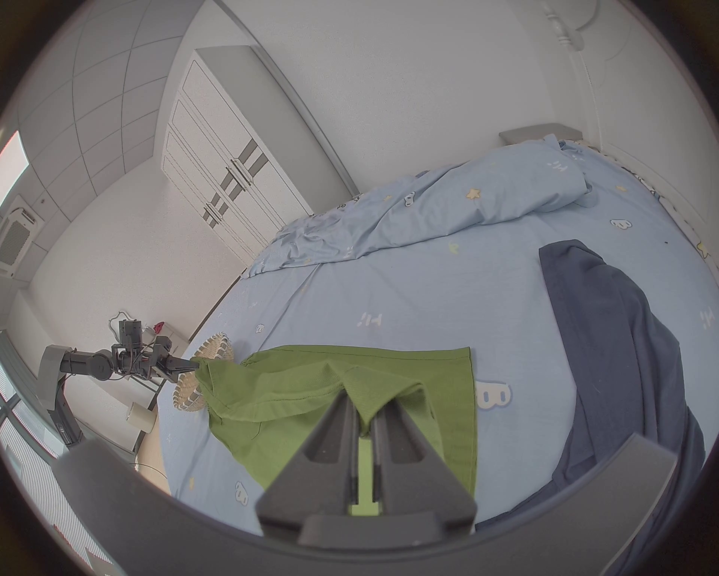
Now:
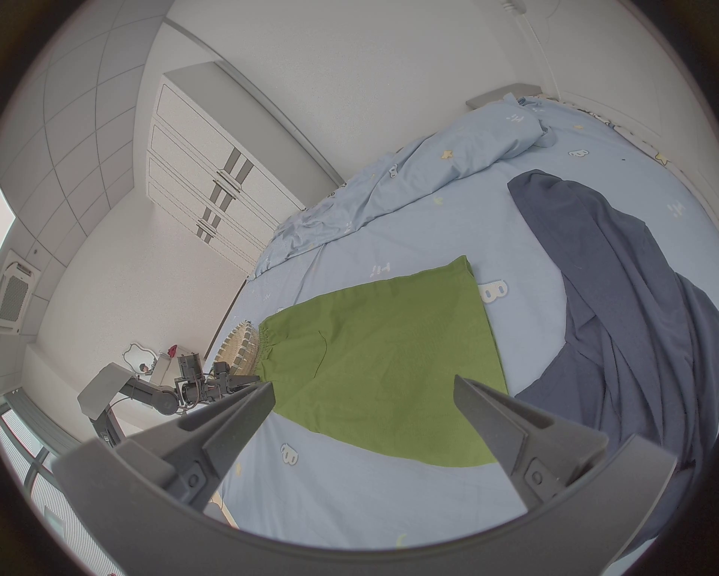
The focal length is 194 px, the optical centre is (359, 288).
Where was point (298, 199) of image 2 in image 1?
[307, 203]
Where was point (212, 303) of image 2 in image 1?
[207, 287]
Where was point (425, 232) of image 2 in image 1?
[430, 287]
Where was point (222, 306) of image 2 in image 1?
[217, 292]
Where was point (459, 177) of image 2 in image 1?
[482, 223]
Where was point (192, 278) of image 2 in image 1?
[192, 259]
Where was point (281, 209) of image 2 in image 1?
[289, 210]
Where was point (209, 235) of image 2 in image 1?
[215, 221]
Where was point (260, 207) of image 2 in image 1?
[268, 204]
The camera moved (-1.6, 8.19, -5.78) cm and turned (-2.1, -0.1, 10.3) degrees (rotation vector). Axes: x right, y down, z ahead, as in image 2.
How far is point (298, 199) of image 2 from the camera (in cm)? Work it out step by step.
Same point in image 1: (307, 203)
Lens distortion: too large to triangulate
Depth ~ 124.7 cm
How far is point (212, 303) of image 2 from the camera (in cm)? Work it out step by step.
Same point in image 1: (207, 287)
Lens distortion: too large to triangulate
Depth ~ 283.0 cm
